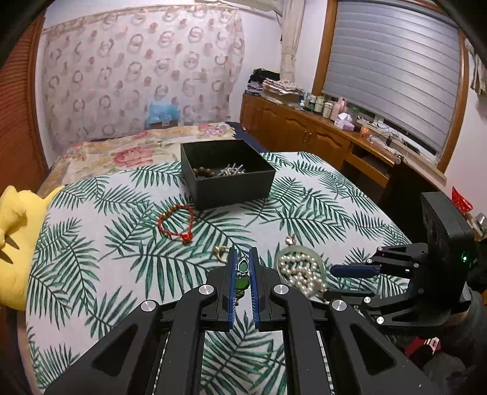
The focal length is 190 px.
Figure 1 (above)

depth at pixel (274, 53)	69.0 inches.
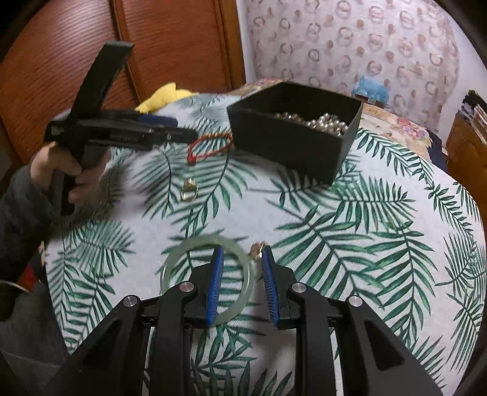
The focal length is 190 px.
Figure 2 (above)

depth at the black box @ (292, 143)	6.5 inches.
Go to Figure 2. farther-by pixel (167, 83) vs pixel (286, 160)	25.6 inches.
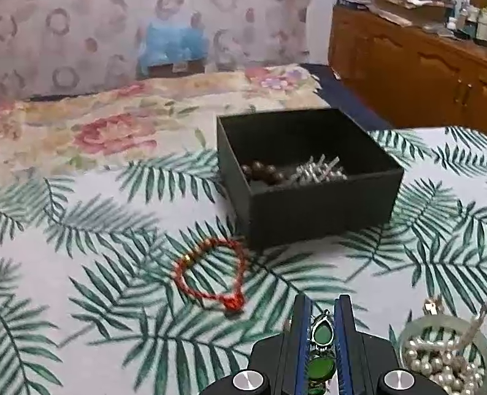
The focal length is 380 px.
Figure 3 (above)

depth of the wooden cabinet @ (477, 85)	48.9 inches.
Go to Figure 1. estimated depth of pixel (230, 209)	11.4 inches.
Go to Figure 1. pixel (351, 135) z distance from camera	43.7 inches.
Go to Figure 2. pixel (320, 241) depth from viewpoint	5.4 inches.
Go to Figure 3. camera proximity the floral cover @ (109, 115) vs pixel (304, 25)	The floral cover @ (109, 115).
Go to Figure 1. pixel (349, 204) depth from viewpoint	13.9 inches.
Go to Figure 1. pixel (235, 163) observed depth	15.1 inches.
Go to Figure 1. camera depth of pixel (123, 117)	59.6 inches.
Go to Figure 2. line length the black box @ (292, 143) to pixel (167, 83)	40.7 inches.
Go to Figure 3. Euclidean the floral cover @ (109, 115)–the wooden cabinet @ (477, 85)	54.3 inches.
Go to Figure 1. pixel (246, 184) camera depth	11.0 inches.
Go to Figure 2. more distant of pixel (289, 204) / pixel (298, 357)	Pixel (289, 204).
